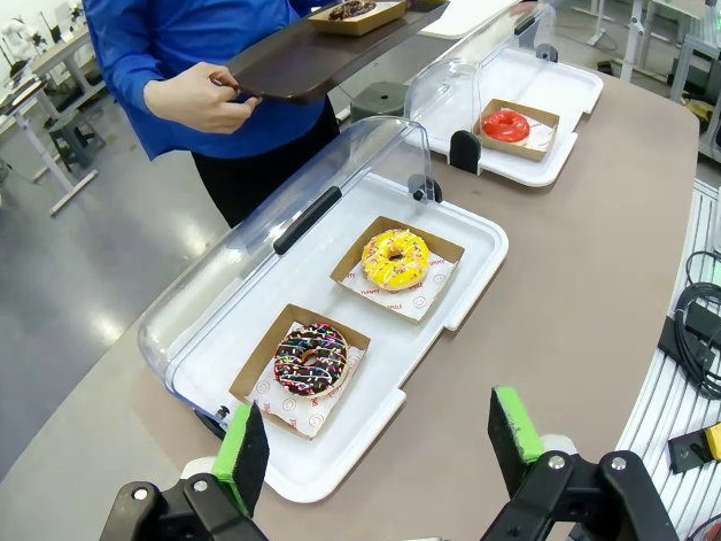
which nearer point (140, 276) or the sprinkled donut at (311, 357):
sprinkled donut at (311, 357)
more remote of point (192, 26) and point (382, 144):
point (192, 26)
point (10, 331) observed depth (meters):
1.888
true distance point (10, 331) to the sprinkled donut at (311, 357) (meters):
2.530
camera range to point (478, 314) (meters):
0.531
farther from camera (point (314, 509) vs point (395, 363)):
point (395, 363)
